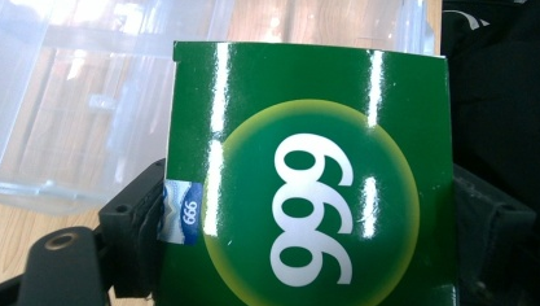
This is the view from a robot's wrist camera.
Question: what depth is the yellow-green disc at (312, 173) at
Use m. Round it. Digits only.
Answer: 0.07

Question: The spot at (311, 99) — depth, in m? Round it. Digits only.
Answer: 0.07

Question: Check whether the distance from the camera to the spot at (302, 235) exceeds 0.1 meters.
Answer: no

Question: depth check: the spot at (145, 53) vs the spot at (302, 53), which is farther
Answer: spot at (145, 53)

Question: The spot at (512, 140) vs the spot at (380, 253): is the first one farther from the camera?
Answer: yes

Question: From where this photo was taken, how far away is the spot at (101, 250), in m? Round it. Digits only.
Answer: 0.06

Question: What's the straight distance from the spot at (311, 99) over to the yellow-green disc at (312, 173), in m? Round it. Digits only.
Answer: 0.02

